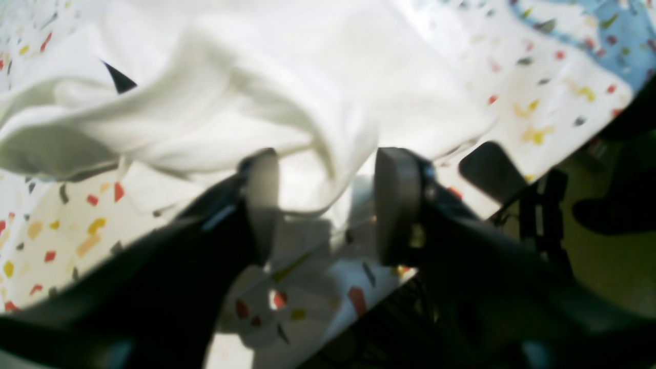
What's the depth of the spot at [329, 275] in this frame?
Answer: 16.0 centimeters.
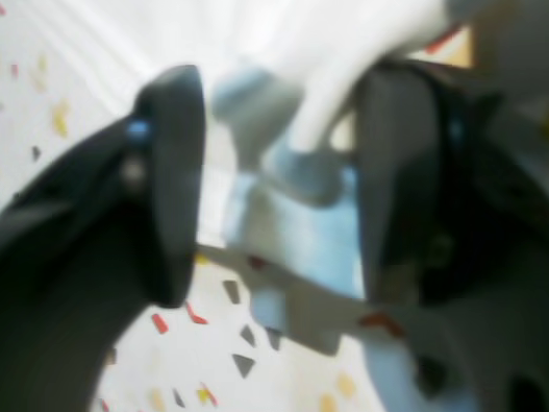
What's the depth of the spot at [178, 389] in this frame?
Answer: 17.3 centimeters.
